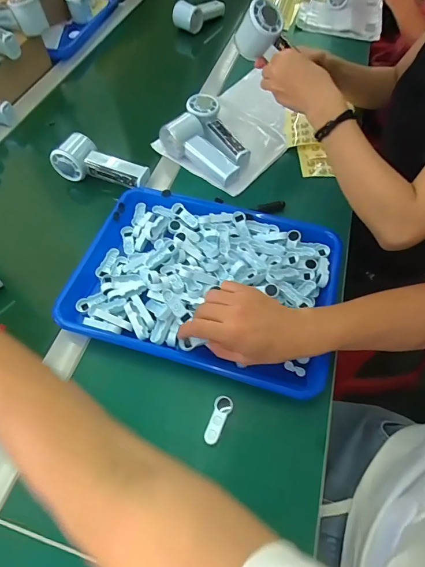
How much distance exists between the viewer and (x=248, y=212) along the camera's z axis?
49.8 centimetres

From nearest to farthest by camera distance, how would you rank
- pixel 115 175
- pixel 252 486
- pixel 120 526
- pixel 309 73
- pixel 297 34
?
1. pixel 120 526
2. pixel 252 486
3. pixel 309 73
4. pixel 115 175
5. pixel 297 34

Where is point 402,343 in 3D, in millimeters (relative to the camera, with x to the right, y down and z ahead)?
(207, 65, 370)

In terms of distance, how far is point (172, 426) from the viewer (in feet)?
1.272

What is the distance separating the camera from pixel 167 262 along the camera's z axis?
454 mm

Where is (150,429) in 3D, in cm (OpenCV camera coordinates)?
(-7.0, 16.5, 38.4)

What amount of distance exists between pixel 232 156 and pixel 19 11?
1.608ft

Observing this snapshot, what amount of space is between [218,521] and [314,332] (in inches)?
8.50

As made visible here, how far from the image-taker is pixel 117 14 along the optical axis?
89.5 centimetres

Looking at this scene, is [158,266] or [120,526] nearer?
[120,526]

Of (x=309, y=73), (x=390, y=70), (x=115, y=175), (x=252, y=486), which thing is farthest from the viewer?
(x=390, y=70)

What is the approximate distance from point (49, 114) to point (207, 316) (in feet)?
2.337

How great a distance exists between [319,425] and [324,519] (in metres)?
0.125

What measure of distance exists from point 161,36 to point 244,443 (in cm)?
138.5

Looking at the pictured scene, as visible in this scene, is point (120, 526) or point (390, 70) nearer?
point (120, 526)

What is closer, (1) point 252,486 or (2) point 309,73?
(1) point 252,486

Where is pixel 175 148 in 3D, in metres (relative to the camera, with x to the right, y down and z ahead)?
(-0.062, -0.230, 0.577)

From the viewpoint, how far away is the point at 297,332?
0.347m

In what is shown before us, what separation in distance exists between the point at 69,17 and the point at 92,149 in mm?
499

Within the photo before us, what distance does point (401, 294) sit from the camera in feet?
1.276

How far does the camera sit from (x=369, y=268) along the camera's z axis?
0.709 metres

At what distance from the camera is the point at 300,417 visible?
15.00 inches

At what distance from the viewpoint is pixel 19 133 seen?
2.471 ft
